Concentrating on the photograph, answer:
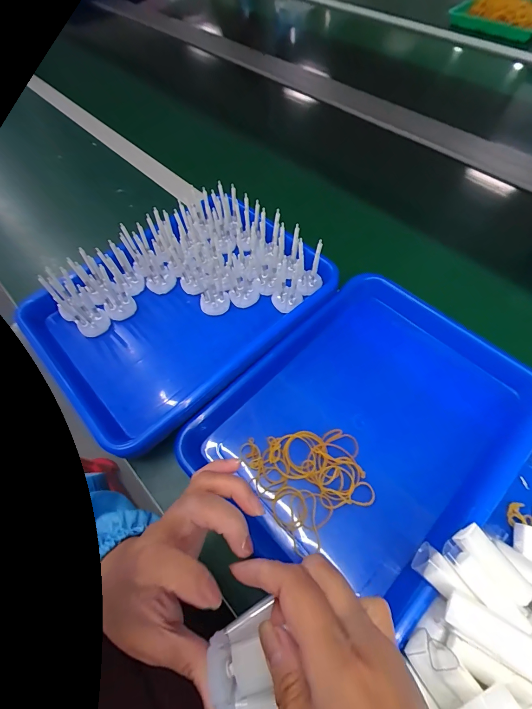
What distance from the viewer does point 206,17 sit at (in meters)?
1.18

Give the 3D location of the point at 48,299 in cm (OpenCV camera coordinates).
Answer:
(-25.8, -6.6, 38.6)

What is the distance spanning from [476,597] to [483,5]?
4.572ft

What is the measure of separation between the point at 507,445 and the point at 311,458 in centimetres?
19.3

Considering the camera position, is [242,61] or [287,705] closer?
[287,705]

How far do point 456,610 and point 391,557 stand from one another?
0.217 ft

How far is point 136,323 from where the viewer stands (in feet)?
1.34

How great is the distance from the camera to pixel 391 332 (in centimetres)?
40.7

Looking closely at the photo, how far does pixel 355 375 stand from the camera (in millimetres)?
399

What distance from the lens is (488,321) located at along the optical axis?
0.65 metres

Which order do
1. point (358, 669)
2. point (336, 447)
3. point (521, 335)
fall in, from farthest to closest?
1. point (521, 335)
2. point (336, 447)
3. point (358, 669)

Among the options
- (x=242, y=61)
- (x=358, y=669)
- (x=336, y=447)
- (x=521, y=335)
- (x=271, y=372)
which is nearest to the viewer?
(x=358, y=669)

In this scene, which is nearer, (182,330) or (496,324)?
(182,330)

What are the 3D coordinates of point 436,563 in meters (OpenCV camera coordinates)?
(0.131, 0.160, 0.250)

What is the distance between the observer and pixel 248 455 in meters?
0.34

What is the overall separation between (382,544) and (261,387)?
7.62 inches

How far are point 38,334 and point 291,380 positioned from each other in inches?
11.95

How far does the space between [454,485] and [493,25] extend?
1.25 metres

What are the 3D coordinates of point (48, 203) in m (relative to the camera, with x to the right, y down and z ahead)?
(-0.567, -0.392, 0.847)

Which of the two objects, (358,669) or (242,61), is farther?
(242,61)

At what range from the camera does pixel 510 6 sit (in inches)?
33.54

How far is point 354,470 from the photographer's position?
1.068 feet

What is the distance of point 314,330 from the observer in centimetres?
39.7
